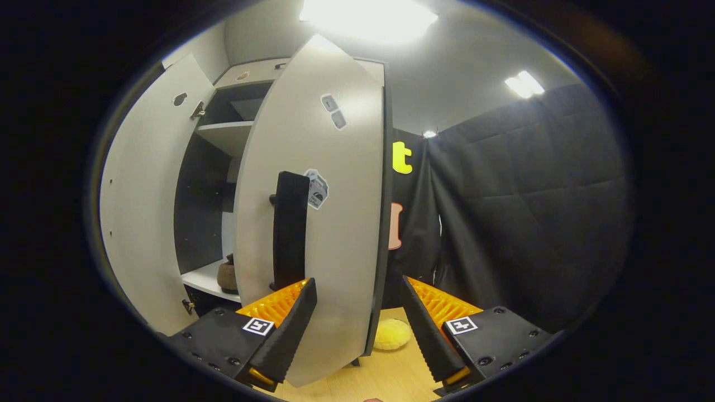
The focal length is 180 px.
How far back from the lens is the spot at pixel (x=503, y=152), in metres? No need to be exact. 0.66
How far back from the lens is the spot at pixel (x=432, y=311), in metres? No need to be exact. 0.08
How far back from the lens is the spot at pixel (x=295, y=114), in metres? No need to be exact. 0.24
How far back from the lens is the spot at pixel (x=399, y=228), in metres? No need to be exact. 1.12
